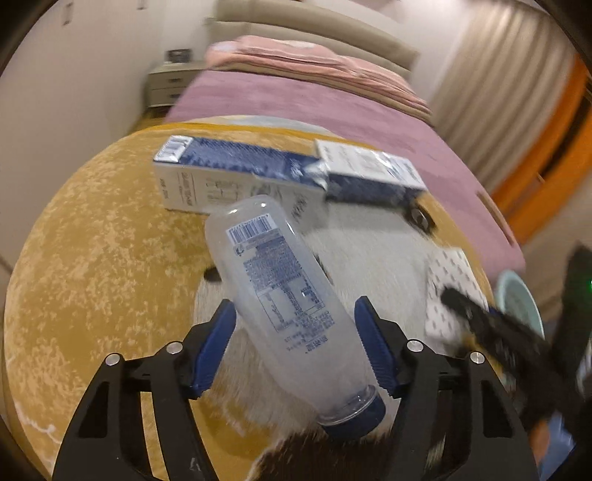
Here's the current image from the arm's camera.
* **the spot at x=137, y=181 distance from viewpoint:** 18.5 cm
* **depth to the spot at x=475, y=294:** 15.8 cm
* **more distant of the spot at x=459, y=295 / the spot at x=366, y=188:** The spot at x=366, y=188
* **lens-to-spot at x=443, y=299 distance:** 17.2 cm
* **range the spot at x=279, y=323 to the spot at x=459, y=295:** 15.5 cm
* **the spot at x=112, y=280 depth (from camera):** 13.2 cm
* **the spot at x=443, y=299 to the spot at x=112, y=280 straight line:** 27.9 cm
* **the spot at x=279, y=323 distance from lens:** 11.4 cm
